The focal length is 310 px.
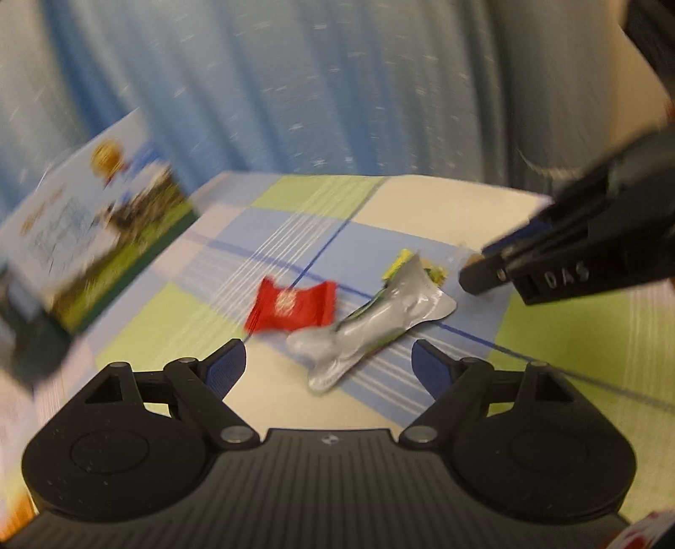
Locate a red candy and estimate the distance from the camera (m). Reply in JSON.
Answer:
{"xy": [293, 304], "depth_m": 0.227}

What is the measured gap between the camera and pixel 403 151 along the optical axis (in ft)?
3.179

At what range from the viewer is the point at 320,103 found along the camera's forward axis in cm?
68.5

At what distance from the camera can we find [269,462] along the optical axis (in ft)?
0.169

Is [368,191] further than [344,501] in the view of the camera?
Yes

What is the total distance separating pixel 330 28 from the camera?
0.644 metres

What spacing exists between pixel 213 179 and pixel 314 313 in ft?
1.577

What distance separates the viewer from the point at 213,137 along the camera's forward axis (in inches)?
23.85

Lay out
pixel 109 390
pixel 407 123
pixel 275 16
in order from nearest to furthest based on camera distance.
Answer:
pixel 109 390 → pixel 275 16 → pixel 407 123

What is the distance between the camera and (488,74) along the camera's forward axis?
872mm

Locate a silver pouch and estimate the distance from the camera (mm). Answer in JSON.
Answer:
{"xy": [371, 334], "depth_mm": 194}

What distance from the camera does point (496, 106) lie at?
94.5 cm

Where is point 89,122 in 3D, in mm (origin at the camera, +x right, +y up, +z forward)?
(-472, 285, 433)

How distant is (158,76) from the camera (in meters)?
0.481

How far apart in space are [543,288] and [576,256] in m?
0.022

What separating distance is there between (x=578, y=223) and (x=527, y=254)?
0.088 ft

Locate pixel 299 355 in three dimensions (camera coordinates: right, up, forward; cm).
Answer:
(-2.2, -6.3, 22.2)

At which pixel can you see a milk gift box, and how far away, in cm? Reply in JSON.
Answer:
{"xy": [93, 237], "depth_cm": 34.3}

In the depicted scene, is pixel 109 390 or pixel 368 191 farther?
pixel 368 191

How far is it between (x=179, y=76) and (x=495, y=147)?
1123 millimetres
